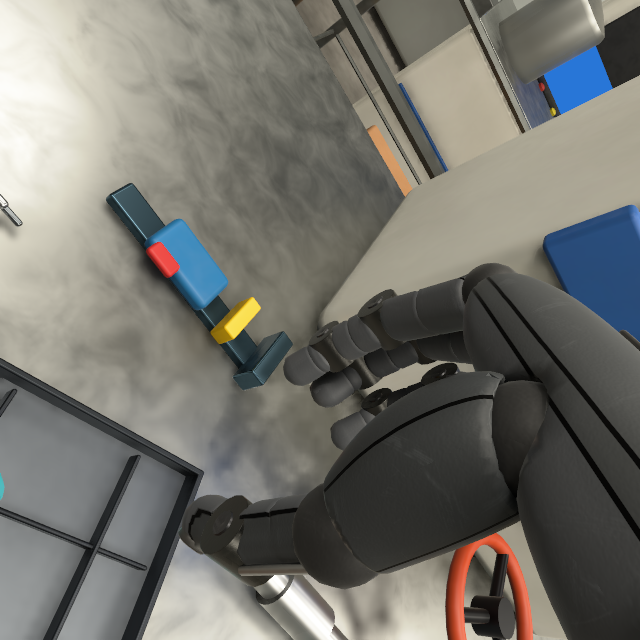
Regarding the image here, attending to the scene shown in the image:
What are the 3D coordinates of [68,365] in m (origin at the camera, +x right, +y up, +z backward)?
(-0.219, -0.040, -0.446)

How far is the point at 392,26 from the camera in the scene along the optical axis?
3.22 m

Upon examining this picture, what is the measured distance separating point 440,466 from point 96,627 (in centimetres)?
43.6

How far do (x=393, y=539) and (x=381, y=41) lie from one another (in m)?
3.70

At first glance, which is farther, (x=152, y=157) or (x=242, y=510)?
(x=152, y=157)

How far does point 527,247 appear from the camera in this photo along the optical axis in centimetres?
50.8

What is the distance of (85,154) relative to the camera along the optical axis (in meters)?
0.51

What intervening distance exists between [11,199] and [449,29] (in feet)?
10.82

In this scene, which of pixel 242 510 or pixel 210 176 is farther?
pixel 210 176

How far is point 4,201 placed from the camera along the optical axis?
429 mm

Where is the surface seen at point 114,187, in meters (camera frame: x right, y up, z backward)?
(-0.212, 0.136, -0.528)

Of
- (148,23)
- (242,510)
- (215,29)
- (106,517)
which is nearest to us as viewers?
(242,510)

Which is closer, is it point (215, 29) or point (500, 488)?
point (500, 488)

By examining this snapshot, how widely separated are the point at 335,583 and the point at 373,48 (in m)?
1.02

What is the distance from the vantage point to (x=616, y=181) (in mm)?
500

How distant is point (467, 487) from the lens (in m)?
0.07

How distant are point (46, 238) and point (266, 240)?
28.2 centimetres

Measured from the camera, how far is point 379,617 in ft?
2.13

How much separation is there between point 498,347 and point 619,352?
0.02 meters

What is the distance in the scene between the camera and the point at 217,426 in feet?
1.78

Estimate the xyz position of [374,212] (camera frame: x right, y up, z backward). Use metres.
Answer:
(0.097, 0.191, -0.913)

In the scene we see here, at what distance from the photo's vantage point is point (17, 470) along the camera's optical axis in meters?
0.39

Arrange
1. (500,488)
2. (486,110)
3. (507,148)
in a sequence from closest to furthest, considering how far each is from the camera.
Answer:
(500,488) < (507,148) < (486,110)
